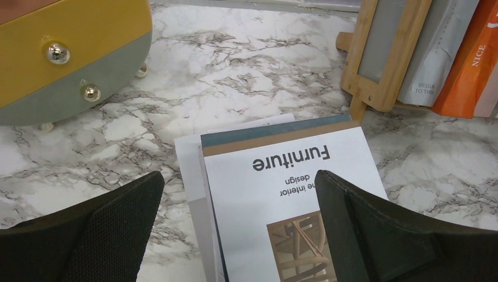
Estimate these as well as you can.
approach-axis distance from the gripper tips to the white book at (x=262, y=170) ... 4.4 cm
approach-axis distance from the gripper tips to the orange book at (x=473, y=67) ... 15.1 cm
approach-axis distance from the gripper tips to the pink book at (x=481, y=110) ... 13.8 cm
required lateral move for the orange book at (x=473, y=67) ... right
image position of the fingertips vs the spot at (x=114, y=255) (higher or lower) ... higher
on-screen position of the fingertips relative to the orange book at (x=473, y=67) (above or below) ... below
